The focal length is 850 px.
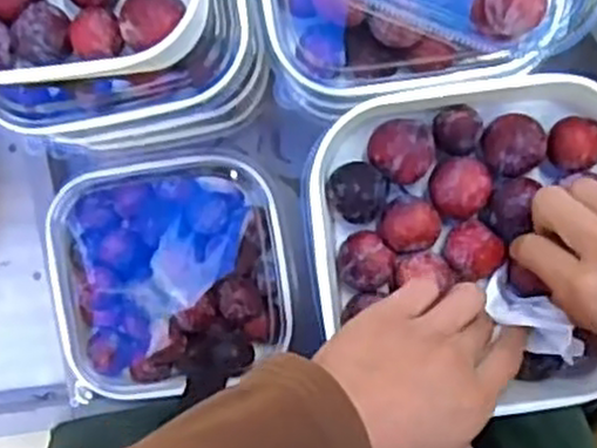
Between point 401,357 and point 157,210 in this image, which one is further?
point 157,210

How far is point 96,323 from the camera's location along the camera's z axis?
63.9cm

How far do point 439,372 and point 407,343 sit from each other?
1.9 centimetres

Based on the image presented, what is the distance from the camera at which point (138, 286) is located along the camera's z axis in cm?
61.7

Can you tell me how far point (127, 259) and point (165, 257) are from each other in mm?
27

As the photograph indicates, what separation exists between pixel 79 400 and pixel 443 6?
0.386 metres

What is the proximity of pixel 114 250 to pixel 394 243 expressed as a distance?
24.1 cm

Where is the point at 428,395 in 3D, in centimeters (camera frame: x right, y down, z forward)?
(5.6, 7.4, 36.0)

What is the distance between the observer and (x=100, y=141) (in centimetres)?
58.4

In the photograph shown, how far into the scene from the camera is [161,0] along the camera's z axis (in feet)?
1.432

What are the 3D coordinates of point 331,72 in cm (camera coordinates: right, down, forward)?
(2.0, -9.0, 50.8)

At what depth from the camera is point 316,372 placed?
350 millimetres

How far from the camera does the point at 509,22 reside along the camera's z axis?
1.448 ft

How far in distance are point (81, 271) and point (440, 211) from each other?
0.305 meters

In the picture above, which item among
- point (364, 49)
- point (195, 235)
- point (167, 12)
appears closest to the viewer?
point (167, 12)

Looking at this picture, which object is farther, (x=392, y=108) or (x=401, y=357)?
(x=392, y=108)

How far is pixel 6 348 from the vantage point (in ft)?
2.199

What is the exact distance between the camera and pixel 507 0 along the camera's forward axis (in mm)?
437

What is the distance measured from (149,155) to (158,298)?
0.108 m

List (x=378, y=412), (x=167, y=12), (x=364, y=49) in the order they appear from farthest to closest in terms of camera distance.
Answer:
(x=364, y=49) → (x=167, y=12) → (x=378, y=412)

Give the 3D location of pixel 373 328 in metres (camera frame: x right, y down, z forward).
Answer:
(0.034, 0.047, 0.378)

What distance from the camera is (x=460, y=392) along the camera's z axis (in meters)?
0.369

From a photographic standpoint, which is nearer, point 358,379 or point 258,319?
point 358,379
